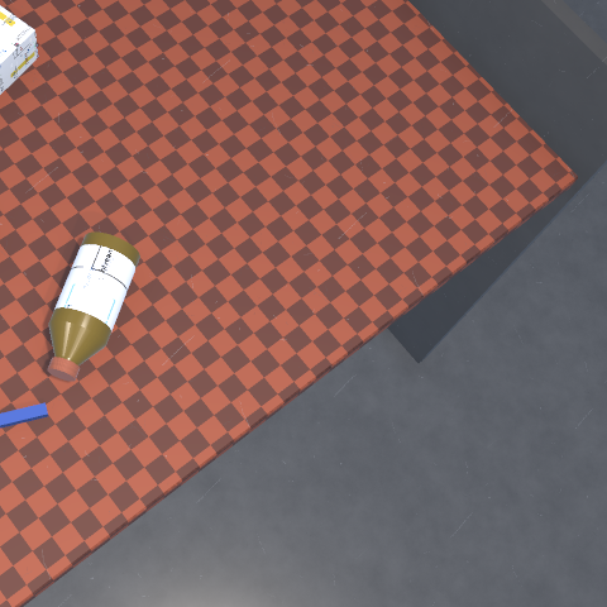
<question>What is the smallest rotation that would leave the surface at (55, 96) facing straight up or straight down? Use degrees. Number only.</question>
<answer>0</answer>
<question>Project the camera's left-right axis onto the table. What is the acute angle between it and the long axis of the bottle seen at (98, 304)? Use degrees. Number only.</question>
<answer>74</answer>
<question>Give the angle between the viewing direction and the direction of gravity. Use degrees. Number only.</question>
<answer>23</answer>
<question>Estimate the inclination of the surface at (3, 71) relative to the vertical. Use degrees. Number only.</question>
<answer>1</answer>
